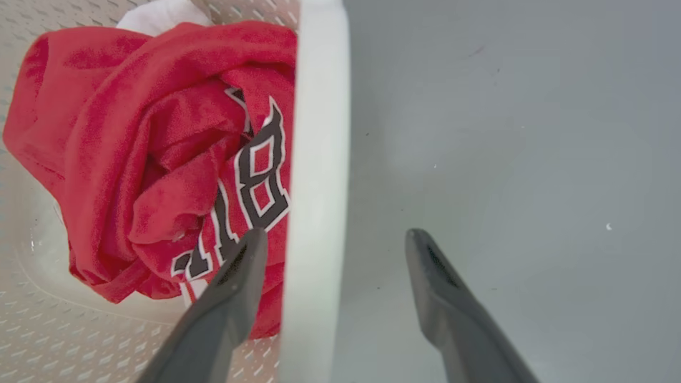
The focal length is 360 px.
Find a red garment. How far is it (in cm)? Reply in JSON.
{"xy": [132, 121], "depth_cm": 16.6}
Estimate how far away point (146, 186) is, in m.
0.18
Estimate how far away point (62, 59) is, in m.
0.17
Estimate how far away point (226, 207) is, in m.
0.18
